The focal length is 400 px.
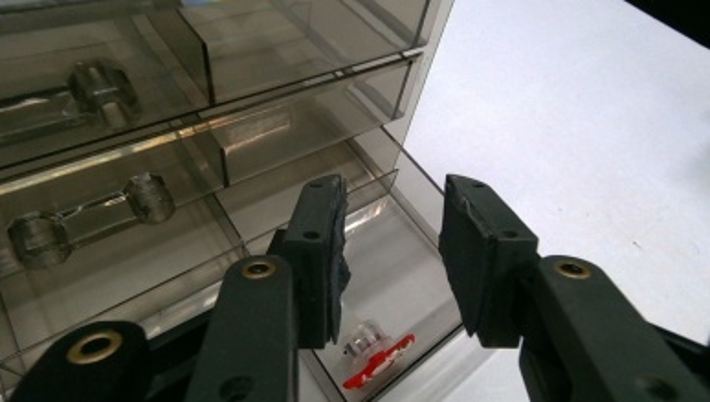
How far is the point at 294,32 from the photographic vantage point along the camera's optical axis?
0.10 metres

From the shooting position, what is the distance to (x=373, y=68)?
5.17 inches

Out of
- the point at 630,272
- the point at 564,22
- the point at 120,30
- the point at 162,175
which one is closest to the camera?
the point at 120,30

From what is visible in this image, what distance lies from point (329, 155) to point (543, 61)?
197 millimetres

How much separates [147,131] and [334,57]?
0.06 m

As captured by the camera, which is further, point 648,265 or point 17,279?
point 648,265

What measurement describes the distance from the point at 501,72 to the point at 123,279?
0.25 metres

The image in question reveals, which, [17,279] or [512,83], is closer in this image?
[17,279]

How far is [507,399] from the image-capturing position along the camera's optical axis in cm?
14.1

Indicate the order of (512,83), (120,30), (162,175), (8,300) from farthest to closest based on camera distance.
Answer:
(512,83), (8,300), (162,175), (120,30)

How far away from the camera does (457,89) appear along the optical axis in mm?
249

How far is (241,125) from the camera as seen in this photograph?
0.377 ft

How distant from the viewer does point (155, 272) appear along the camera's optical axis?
0.485ft

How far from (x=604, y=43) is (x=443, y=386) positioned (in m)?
0.32

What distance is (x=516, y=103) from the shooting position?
25.0 centimetres

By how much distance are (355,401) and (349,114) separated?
0.10m

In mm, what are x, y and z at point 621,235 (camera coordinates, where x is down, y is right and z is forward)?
(18, 135, 197)

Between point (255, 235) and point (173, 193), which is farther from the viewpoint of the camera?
point (255, 235)

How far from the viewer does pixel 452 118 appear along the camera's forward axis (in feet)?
0.76

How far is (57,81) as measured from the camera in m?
0.08

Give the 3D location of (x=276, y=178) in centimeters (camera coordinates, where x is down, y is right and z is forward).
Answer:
(-1.0, -3.5, 18.1)

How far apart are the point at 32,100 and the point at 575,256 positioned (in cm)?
20.2

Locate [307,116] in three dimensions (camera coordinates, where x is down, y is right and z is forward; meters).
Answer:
(-0.027, -0.015, 0.129)
